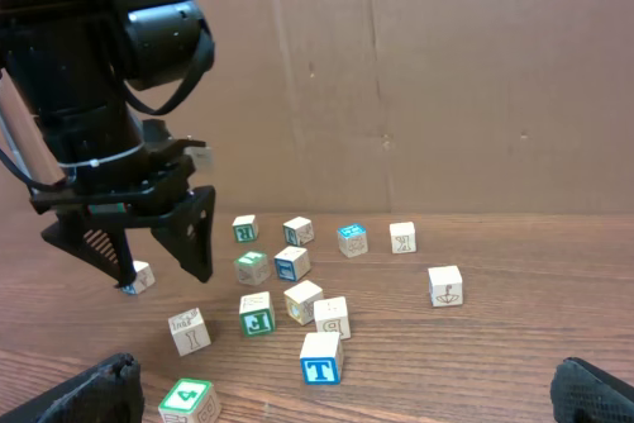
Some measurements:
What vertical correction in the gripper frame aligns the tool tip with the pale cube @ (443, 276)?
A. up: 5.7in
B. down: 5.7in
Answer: B. down: 5.7in
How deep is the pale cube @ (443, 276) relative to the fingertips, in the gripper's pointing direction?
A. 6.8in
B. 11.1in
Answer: B. 11.1in
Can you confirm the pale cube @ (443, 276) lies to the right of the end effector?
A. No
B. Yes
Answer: B. Yes
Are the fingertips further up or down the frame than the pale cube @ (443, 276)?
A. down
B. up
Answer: A. down
